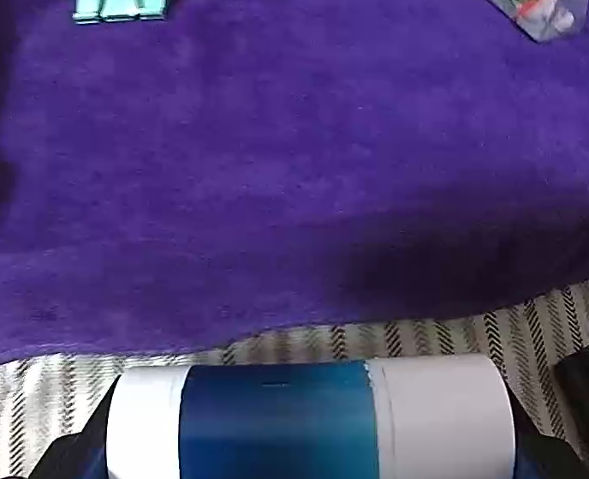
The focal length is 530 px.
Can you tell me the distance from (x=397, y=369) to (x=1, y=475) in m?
0.114

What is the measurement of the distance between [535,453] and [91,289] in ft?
0.337

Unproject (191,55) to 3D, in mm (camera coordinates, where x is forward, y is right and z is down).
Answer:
(197, -41, -73)

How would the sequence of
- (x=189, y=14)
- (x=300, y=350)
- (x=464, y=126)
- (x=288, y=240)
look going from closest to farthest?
(x=288, y=240), (x=300, y=350), (x=464, y=126), (x=189, y=14)

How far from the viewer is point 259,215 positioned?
162 mm

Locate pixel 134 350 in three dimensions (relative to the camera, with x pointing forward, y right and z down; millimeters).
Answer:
(137, -44, 30)

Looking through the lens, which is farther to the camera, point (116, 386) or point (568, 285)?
point (568, 285)

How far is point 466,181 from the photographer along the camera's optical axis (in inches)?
6.81

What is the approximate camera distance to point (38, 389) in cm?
13.5

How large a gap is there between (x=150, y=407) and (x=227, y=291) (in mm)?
39

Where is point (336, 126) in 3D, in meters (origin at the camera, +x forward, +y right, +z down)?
(0.182, 0.014, -0.040)

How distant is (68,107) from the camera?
183 millimetres

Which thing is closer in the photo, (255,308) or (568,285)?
(255,308)

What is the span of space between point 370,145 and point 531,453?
0.120m

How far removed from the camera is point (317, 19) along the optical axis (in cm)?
21.3

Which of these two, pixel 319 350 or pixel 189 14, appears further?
pixel 189 14

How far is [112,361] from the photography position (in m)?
0.140

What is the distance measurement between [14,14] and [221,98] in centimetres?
12.1

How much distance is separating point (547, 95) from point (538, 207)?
97 mm

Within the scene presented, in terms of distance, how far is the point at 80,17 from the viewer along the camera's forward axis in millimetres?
204

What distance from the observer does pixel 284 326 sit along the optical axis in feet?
0.466

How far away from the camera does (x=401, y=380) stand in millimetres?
98

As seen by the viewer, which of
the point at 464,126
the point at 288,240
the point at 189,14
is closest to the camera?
the point at 288,240
